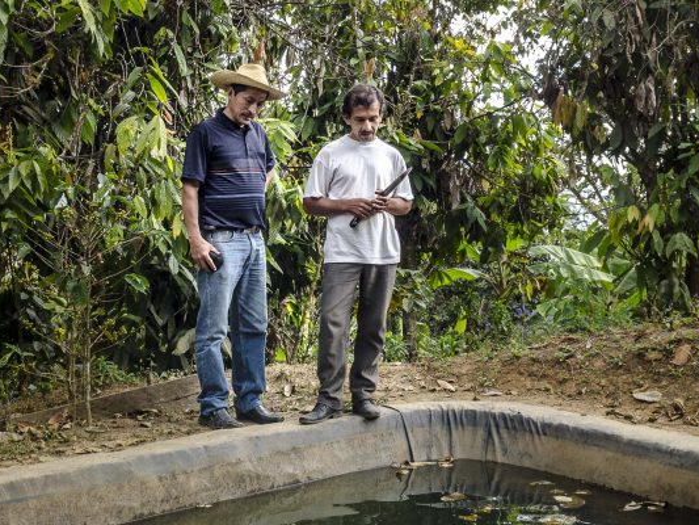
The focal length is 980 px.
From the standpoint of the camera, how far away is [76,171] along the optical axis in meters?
5.40

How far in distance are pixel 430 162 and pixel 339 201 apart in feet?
11.1

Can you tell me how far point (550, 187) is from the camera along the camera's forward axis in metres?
7.92

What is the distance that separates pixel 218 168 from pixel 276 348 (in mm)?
3439

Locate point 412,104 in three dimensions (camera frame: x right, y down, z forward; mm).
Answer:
(510, -1282, 7945)

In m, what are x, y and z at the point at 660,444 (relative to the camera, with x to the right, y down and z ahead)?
(1.30, 0.76, 4.13)

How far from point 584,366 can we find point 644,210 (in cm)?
130

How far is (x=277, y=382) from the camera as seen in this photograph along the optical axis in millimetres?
5925

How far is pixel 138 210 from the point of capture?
15.5 ft

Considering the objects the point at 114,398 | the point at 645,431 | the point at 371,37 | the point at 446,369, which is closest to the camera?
the point at 645,431

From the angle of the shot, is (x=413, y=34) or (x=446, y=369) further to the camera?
(x=413, y=34)

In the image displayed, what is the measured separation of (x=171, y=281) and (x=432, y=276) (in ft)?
10.4

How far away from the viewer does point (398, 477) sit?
15.3ft

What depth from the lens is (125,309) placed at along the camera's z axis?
6.08 m

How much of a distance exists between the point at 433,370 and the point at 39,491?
3.09 meters

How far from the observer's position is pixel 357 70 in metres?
7.32

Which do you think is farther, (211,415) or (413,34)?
(413,34)

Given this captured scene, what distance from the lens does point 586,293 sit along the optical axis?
316 inches

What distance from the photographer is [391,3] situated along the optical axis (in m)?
7.88

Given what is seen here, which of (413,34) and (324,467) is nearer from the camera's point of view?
(324,467)

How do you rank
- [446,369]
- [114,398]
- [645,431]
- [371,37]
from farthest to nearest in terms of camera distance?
1. [371,37]
2. [446,369]
3. [114,398]
4. [645,431]

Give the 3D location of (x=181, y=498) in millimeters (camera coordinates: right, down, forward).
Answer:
(-696, 976, 4035)

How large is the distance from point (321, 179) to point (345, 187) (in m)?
0.12
